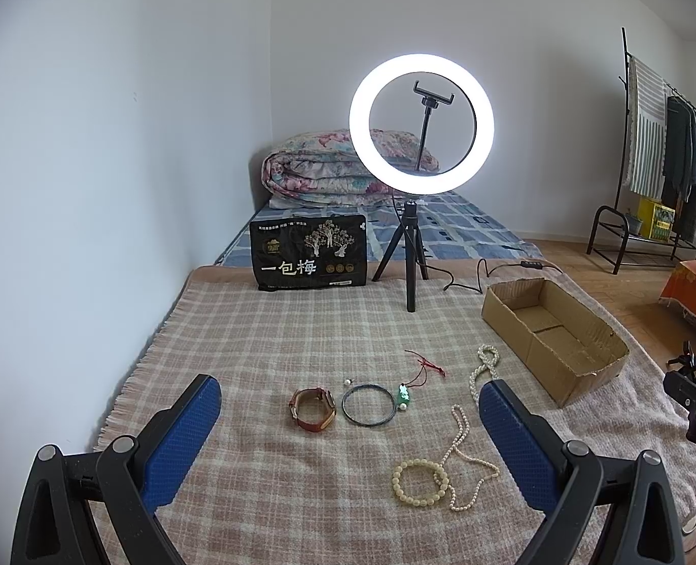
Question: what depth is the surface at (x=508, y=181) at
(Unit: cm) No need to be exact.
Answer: Approx. 175 cm

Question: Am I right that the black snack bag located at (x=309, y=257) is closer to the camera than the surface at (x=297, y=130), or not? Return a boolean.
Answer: True

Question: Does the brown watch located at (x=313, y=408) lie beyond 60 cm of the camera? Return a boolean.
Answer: False

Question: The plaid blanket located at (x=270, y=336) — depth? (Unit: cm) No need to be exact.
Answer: Approx. 51 cm

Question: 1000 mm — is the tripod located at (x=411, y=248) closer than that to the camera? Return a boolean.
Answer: True

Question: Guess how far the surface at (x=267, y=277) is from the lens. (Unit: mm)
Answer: Approx. 632 mm

